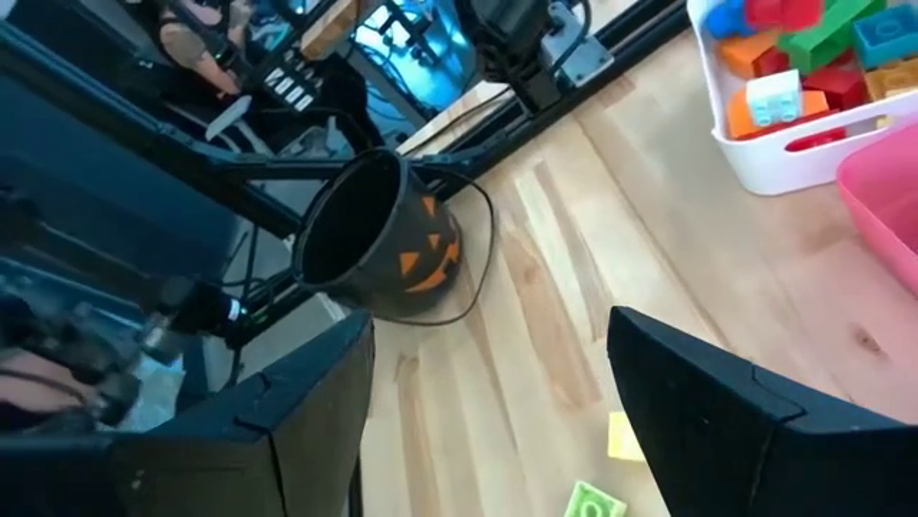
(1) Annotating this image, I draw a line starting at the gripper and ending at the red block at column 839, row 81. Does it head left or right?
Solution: right
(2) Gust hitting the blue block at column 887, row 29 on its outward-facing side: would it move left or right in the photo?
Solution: left
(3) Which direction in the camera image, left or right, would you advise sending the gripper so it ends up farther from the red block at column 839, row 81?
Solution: left
